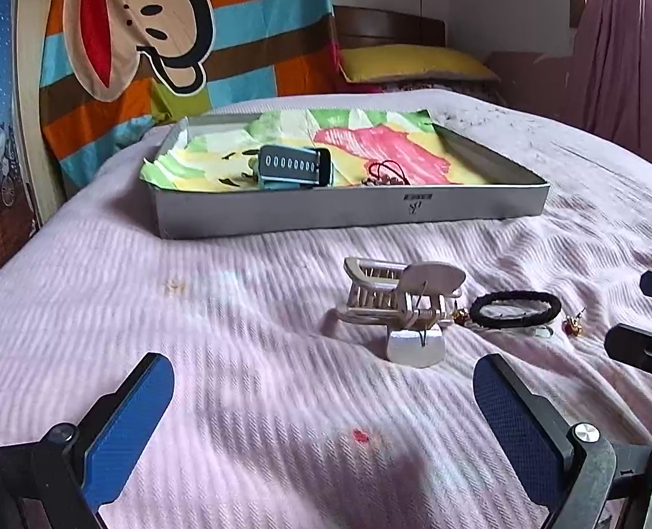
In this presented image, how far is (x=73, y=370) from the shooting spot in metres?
0.106

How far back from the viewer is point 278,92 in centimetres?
138.0

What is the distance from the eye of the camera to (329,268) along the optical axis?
0.217 m

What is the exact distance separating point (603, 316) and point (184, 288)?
0.829ft

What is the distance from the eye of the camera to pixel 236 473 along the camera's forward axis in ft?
0.324

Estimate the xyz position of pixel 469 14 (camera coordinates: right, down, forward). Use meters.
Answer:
(0.746, -1.281, 1.420)

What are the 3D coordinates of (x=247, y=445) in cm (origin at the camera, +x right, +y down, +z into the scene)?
(-2.6, 6.0, 10.7)

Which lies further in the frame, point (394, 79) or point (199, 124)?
point (394, 79)

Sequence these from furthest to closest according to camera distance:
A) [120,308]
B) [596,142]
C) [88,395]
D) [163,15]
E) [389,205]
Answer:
1. [163,15]
2. [596,142]
3. [389,205]
4. [120,308]
5. [88,395]

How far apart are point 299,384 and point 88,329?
92 millimetres

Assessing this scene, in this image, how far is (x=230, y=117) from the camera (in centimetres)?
40.8

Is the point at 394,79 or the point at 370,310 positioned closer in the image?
the point at 370,310

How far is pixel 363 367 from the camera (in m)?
0.144

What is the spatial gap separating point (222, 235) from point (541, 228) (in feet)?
0.848

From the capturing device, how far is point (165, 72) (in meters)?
1.151

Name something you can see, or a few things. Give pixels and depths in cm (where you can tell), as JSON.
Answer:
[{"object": "blue watch", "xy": [295, 167], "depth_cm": 19.5}, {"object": "grey tray", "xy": [347, 213], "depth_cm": 24.4}, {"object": "yellow pillow", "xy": [412, 61], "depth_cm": 121.2}, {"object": "black hair tie", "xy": [515, 309]}, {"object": "gold earring", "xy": [573, 325], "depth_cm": 17.8}]

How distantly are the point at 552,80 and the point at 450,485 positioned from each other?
1487mm

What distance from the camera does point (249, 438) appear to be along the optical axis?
0.355ft
